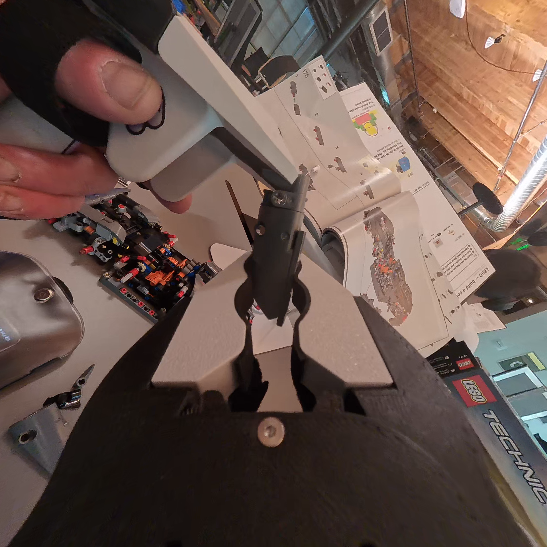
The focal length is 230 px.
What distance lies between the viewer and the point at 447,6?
127.88 inches

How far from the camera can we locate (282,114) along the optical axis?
1.224 feet

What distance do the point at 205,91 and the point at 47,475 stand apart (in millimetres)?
269

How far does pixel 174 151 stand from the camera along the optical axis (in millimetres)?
95

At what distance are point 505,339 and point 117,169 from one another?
281.54 inches

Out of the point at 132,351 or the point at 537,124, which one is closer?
the point at 132,351

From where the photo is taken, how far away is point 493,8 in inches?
101.43

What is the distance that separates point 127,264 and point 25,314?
10.5 cm

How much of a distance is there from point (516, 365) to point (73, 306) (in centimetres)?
709.7

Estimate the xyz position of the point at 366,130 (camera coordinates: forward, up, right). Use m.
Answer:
(0.423, 0.263, 0.171)

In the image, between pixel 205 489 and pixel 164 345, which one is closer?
pixel 205 489

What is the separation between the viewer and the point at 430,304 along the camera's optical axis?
0.38 metres

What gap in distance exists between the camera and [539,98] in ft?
9.62

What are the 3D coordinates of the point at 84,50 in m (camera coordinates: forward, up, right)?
(0.075, 0.073, -0.062)

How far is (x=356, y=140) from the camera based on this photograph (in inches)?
15.85

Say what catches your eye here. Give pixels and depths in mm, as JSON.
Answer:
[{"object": "open instruction book", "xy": [370, 207], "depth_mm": 348}, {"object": "partly built lego model", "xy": [142, 260], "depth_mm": 271}, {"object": "screen", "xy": [29, 319], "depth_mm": 191}]

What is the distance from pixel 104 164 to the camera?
13.1 centimetres

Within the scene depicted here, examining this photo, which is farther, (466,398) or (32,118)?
(466,398)
